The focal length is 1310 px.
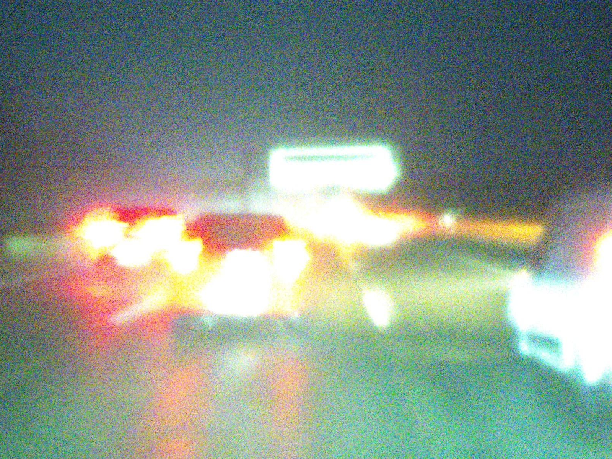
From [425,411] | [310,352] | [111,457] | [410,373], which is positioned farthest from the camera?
[310,352]

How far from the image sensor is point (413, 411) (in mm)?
10162

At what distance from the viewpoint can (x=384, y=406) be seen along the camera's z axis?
10.7 meters

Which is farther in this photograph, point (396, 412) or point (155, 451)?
point (396, 412)

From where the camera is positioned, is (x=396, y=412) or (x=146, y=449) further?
(x=396, y=412)

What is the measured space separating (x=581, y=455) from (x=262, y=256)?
251 inches

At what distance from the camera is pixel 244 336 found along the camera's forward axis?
1412 centimetres

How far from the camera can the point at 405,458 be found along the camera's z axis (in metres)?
8.25

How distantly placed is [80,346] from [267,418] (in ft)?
18.8

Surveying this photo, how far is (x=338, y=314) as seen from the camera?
14.3 metres

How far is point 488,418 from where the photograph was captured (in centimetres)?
980

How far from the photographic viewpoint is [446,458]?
8342 mm

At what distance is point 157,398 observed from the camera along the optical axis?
35.9ft

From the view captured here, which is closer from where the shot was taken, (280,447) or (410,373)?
(280,447)

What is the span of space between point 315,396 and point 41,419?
241cm

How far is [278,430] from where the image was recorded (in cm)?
928

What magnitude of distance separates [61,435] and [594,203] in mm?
4348

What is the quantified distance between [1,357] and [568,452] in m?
7.01

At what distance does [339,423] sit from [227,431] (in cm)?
89

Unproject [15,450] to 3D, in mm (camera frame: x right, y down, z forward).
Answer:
(-1854, 1403, 8399)

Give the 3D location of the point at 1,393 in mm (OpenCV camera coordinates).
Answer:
(-2586, 1386, 11160)

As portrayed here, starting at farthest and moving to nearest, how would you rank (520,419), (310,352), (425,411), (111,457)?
1. (310,352)
2. (425,411)
3. (520,419)
4. (111,457)

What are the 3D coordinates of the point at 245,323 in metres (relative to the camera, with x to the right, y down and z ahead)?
(-0.65, 1.01, 14.14)
